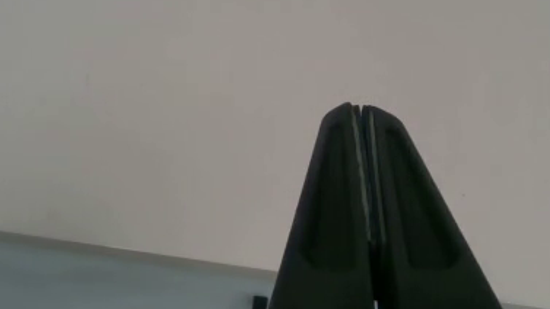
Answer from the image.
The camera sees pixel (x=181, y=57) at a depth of 14.8 inches.
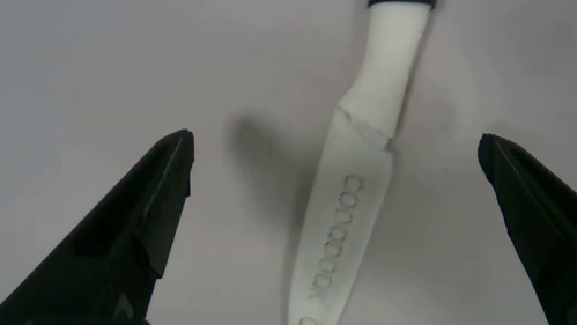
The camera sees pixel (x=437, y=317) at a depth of 6.0 inches.
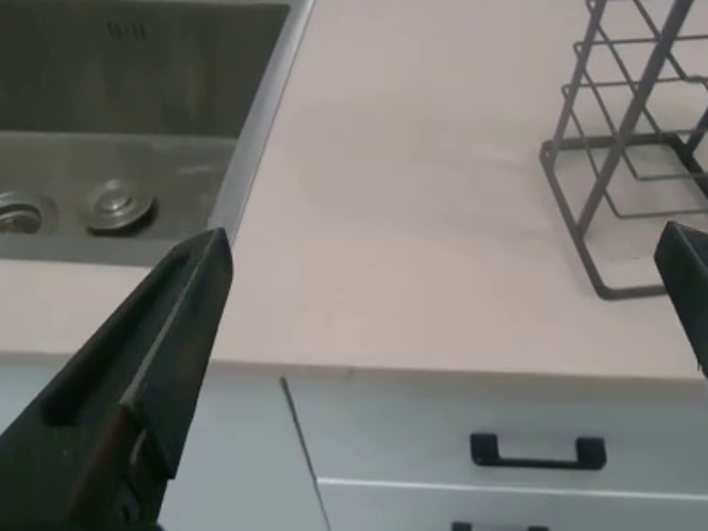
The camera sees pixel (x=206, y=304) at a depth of 4.6 inches.
